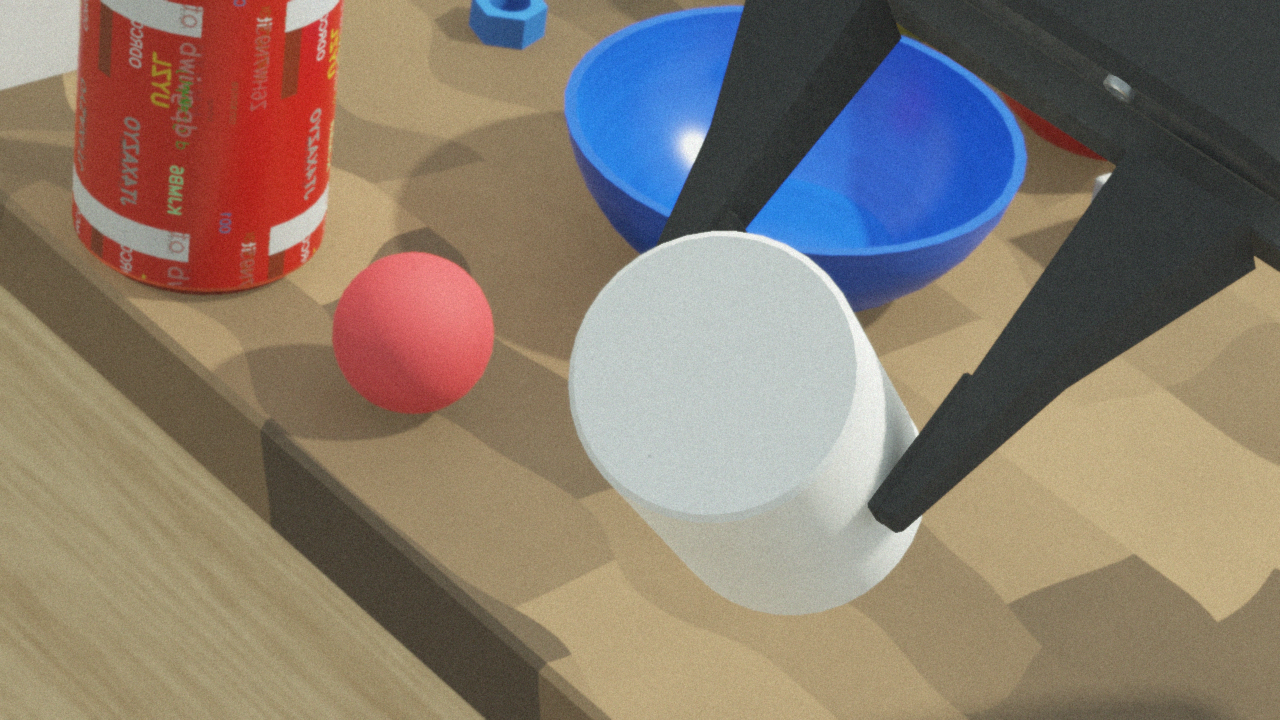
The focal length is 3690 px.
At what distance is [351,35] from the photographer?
3.491 ft

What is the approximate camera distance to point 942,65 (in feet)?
3.311

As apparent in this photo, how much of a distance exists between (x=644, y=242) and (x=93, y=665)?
1100mm

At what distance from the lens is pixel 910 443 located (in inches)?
21.83

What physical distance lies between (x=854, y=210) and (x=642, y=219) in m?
0.094

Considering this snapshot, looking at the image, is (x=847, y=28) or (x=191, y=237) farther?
(x=191, y=237)

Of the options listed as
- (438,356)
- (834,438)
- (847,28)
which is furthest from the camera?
(438,356)

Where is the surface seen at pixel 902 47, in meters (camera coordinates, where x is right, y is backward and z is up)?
(0.072, -1.016, 0.086)

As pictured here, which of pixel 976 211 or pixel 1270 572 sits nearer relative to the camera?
pixel 1270 572

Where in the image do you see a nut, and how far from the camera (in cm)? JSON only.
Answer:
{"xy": [508, 22], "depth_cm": 106.4}

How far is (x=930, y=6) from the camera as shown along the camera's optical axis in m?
0.549

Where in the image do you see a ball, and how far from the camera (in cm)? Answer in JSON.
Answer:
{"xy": [412, 333], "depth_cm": 89.2}

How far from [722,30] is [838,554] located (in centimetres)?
49.1

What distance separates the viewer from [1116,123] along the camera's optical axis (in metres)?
0.539

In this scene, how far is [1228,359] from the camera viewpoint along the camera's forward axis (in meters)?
0.982

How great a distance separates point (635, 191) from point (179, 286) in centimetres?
11.9

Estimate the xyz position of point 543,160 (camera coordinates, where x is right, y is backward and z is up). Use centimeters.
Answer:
(-2.7, -102.2, 5.5)

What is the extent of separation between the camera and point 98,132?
92.9 centimetres

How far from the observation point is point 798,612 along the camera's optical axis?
56.9cm
